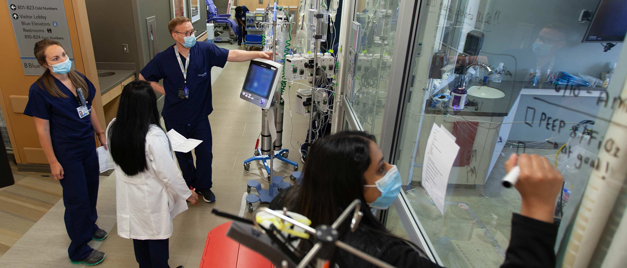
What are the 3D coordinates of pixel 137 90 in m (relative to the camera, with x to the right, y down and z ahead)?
(-0.95, -0.24, 1.92)

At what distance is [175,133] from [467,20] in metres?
2.00

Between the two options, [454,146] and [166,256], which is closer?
[454,146]

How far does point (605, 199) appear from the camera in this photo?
75 cm

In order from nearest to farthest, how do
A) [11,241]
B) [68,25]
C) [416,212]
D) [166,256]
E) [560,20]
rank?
[560,20]
[416,212]
[166,256]
[11,241]
[68,25]

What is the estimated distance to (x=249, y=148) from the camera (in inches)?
176

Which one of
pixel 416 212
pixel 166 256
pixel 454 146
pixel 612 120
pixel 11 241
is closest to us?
pixel 612 120

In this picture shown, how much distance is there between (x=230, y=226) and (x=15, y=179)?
13.7 feet

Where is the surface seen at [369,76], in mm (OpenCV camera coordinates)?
(429, -444, 2758)

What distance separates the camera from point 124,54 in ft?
15.0

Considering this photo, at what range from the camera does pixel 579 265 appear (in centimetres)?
80

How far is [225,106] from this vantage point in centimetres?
584

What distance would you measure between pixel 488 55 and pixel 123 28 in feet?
14.6

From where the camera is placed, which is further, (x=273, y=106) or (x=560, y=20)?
(x=273, y=106)

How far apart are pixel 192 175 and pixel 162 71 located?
1.00 metres

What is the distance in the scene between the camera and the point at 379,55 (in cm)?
249

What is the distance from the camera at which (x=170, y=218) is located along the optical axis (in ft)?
7.23

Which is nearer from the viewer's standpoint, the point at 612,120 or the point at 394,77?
the point at 612,120

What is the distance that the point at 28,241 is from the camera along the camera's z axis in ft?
9.09

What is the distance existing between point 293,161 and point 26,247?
8.16 ft

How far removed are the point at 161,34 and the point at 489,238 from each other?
536 centimetres

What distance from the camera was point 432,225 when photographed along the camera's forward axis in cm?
161

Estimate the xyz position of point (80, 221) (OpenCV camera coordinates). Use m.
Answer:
(-1.64, 0.62, 2.50)
